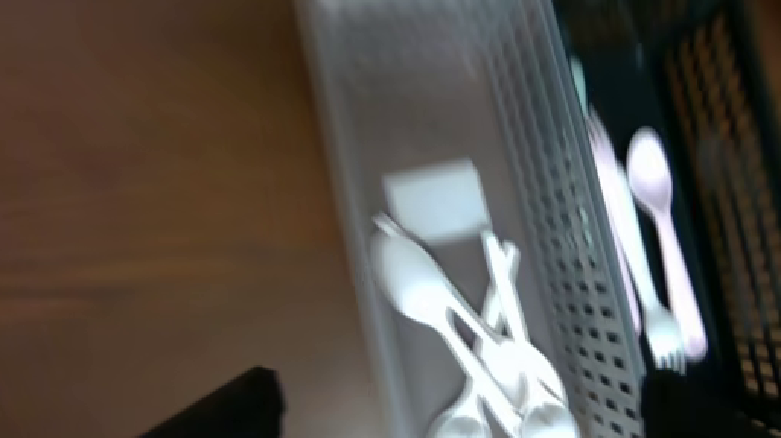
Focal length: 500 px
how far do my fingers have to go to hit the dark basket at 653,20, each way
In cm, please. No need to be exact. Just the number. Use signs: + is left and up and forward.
[-13, 5, 28]
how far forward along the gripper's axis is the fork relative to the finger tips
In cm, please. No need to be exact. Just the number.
20
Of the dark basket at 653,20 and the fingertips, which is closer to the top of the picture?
the dark basket at 653,20
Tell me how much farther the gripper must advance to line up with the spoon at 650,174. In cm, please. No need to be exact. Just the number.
25
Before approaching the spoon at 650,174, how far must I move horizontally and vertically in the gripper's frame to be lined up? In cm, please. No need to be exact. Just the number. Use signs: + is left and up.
[-14, -5]
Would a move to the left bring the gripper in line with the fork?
no
